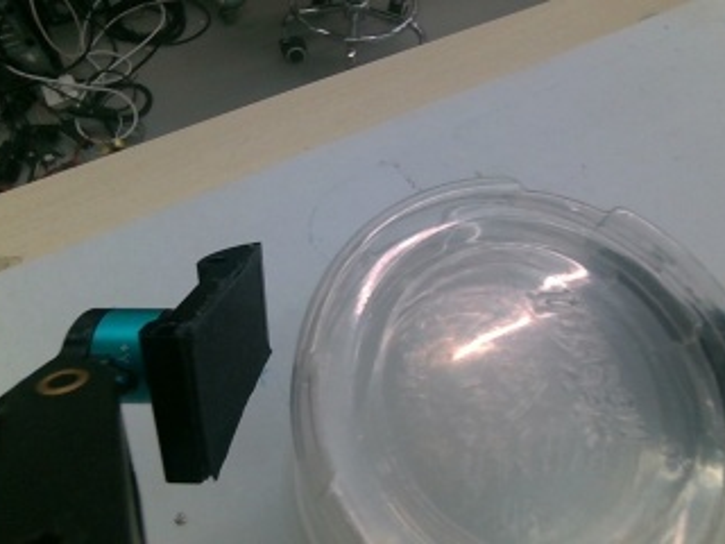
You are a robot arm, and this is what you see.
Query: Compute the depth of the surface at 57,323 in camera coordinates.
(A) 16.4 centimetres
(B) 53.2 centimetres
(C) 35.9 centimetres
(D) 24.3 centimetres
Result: (D)
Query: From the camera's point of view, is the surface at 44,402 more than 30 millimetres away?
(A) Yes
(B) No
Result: (A)
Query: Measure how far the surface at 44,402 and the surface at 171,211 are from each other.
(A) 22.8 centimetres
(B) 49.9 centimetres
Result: (A)
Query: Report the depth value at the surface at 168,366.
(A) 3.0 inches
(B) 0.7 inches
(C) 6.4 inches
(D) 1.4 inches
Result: (A)
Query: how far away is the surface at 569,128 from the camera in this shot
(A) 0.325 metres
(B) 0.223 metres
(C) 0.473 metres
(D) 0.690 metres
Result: (A)
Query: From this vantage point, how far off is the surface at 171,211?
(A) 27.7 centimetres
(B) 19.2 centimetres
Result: (A)
